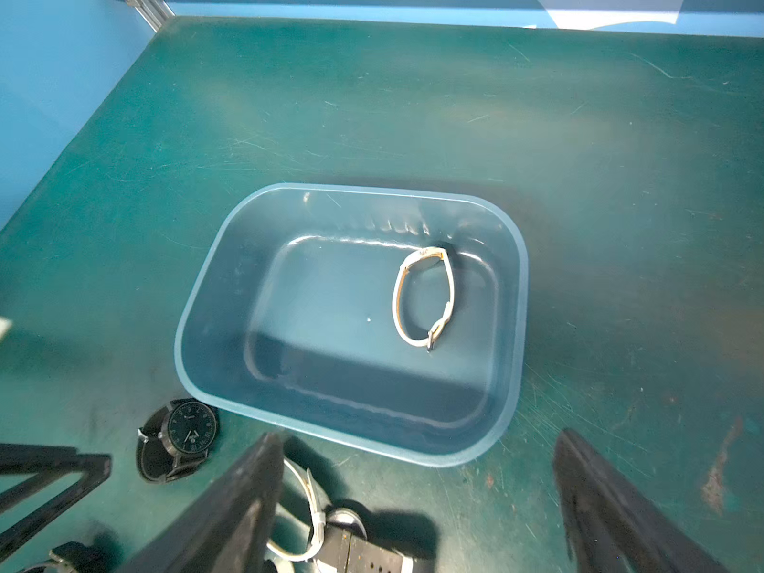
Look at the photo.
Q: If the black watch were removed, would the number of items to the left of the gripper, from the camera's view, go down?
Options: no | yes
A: yes
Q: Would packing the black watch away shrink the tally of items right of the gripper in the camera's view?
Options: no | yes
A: no
